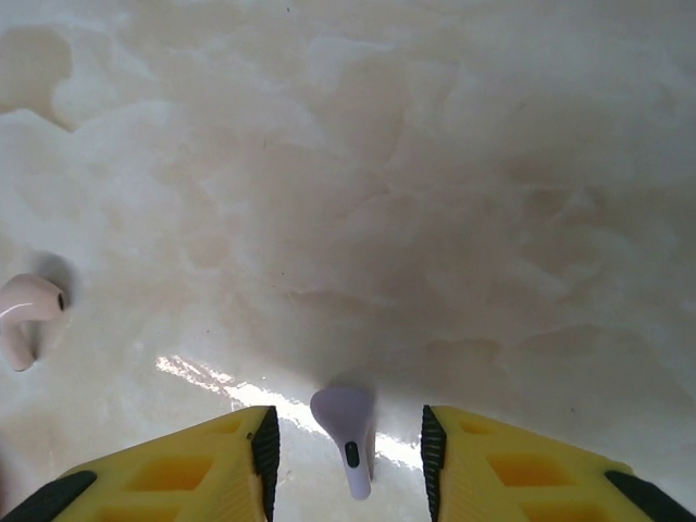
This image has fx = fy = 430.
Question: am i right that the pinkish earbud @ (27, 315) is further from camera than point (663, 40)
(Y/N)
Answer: Y

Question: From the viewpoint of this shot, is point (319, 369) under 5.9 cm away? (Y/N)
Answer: N

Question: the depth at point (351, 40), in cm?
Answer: Approx. 11 cm

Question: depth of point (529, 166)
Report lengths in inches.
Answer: Approx. 4 in

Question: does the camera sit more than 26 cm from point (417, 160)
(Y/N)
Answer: N

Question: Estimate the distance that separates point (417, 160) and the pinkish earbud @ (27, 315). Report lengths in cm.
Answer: Approx. 12 cm

